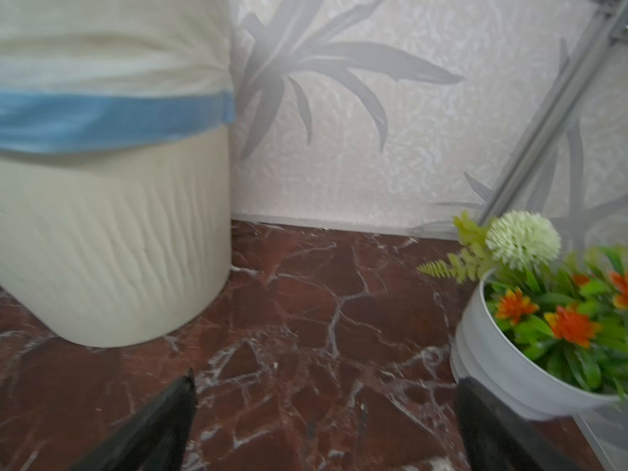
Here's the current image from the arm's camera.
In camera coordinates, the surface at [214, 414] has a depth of 26 cm.
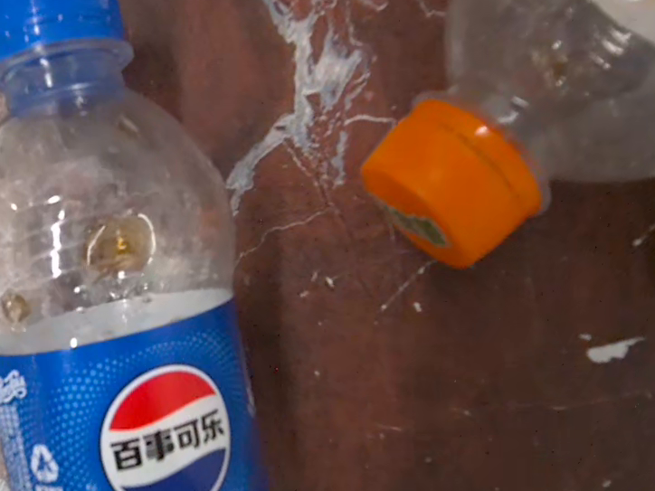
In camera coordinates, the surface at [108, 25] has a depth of 12 cm.
